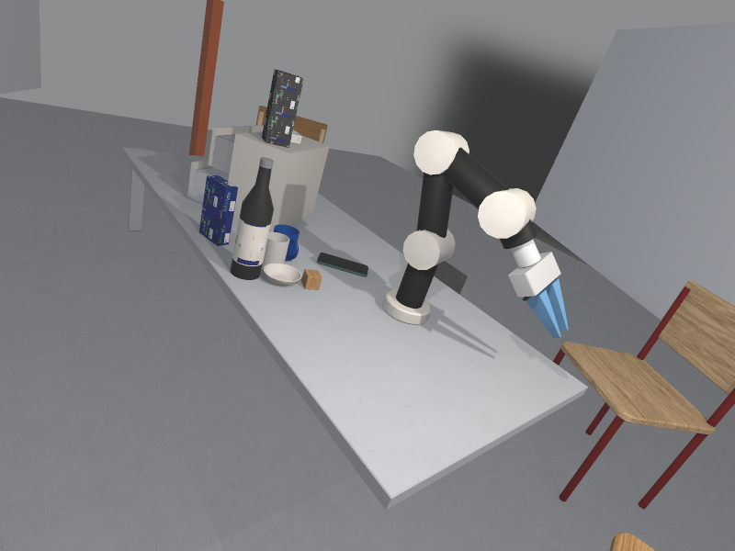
Q: Is it the cube near (311,279) or the phone near (343,264) that's farther from the camera?
A: The phone sits farther back.
Q: How far is the phone near (343,264) away from the box near (218,209)?
A: 0.4 metres
Q: Depth estimate for the box near (218,209), please.
A: That's 1.2 metres.
Q: How far is the spot at (197,275) from me, looking through this camera?
A: Close to 2.3 metres.
Q: Please tell me the depth of the spot at (478,172) as seen from the camera.
A: 1.0 metres or so.
Q: What's the depth of the spot at (281,101) in this frame?
A: Depth: 1.3 metres.
Q: camera to the spot at (212,309) distance pls
A: About 2.1 metres.
Q: what is distance between the cube near (311,279) and the spot at (478,172)
A: About 0.5 metres, straight-line.
